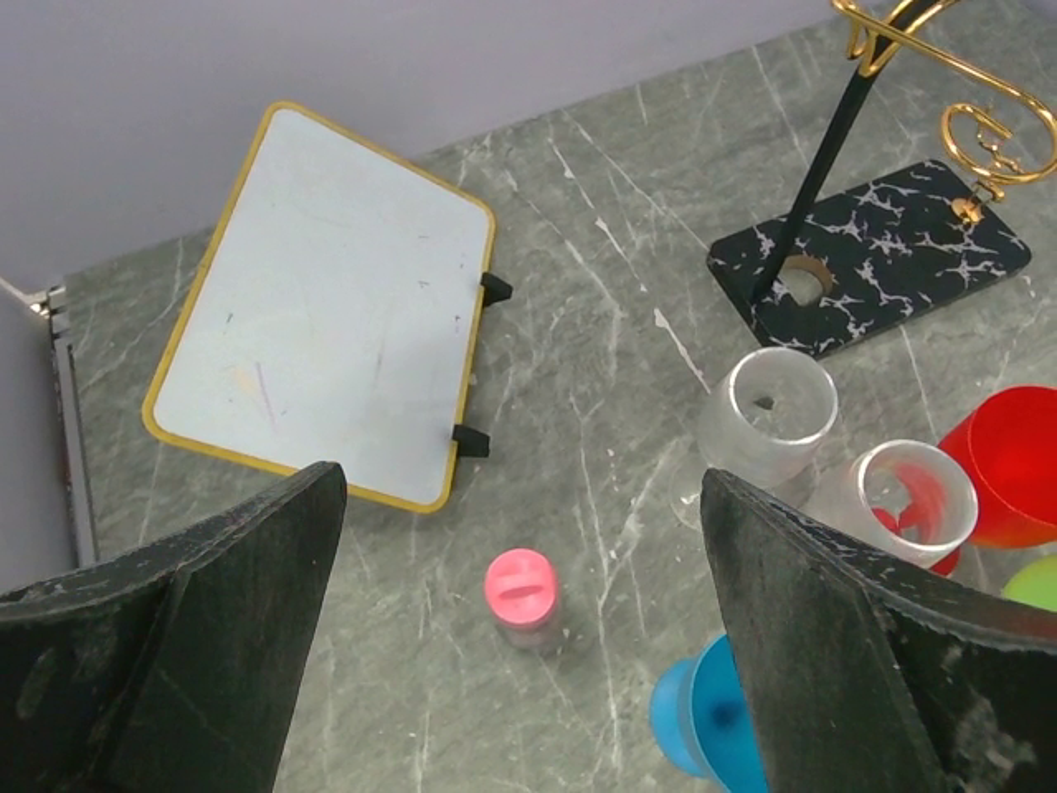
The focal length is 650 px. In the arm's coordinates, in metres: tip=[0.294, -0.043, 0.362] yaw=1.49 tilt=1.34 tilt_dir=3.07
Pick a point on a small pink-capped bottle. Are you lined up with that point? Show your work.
Small pink-capped bottle: at (522, 587)
Going straight down, the gripper lands at: (547, 649)
Gap right in the picture: about -0.013 m
Gap up in the picture: about 0.019 m
Picture right, in the arm's axes = (cos(yaw), sin(yaw)) = (cos(1.49), sin(1.49)) = (0.081, 0.997)
Picture up, in the arm's axes = (-sin(yaw), cos(yaw)) = (-0.997, 0.081)
Move = gap right * picture right + gap up * picture up = -0.013 * (0.081, 0.997) + 0.019 * (-0.997, 0.081) = (-0.020, -0.011) m
Goal = tip + move = (0.294, -0.043) + (-0.020, -0.011) = (0.274, -0.054) m
Distance to move = sqrt((-0.020)^2 + (-0.011)^2) = 0.023 m
Lined up (within 0.02 m)? 0.023 >= 0.02, so no
